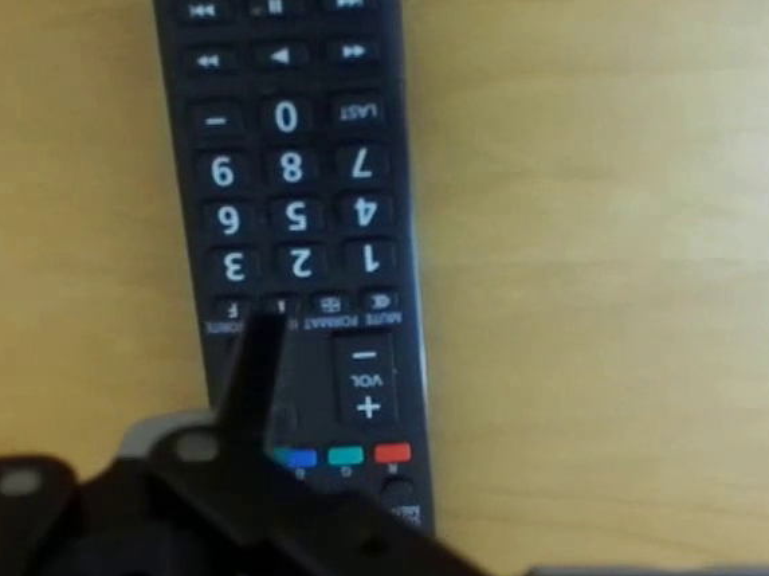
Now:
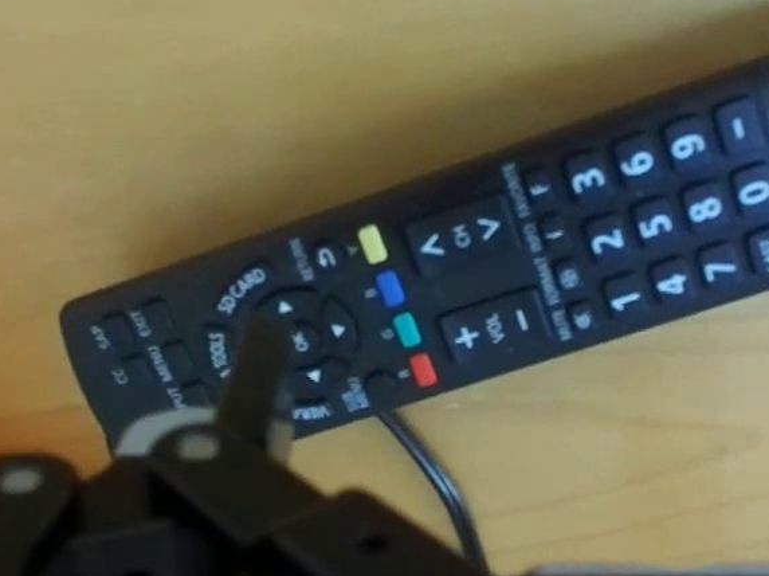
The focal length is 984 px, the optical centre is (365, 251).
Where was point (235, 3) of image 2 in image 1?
[98, 134]
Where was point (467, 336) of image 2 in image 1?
hidden
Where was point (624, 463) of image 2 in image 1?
out of view
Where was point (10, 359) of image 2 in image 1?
out of view
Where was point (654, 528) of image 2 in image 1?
out of view
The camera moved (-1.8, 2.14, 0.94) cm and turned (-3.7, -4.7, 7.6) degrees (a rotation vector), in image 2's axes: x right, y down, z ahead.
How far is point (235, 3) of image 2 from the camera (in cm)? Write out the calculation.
Match in image 1: (98, 134)
Lens distortion: small
Without the rotation = (98, 134) rotated by (3.7, 4.7, -7.6) degrees = (164, 103)
Parallax in y = 103 - 3 = 100 px
Pixels from centre = 103 - 251 = -148 px
Depth = (focal length × move down - pixels from centre × move ahead) / parallax = (984 × 2.14 - (-148) × 0.94) / 100 = (2105.76 - (-139.12)) / 100 = 2244.88 / 100 = 22.4 cm
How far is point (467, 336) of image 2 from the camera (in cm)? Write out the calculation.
Match in image 1: hidden, so can't triangulate
Estimated depth ≈ 21.9 cm
